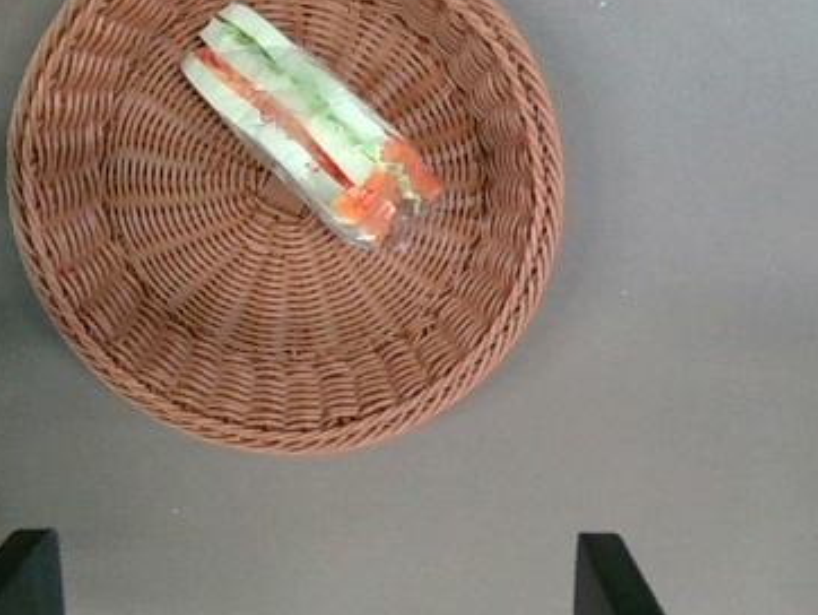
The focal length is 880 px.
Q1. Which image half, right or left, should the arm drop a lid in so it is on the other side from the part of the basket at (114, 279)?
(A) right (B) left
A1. A

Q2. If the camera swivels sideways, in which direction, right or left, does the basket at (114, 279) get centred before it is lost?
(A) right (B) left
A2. B

